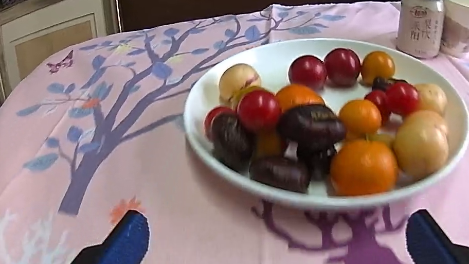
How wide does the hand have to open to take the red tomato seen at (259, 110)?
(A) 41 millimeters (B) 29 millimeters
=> B
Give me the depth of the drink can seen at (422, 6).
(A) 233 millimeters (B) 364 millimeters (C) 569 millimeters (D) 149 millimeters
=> B
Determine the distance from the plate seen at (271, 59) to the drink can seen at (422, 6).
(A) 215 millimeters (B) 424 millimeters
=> A
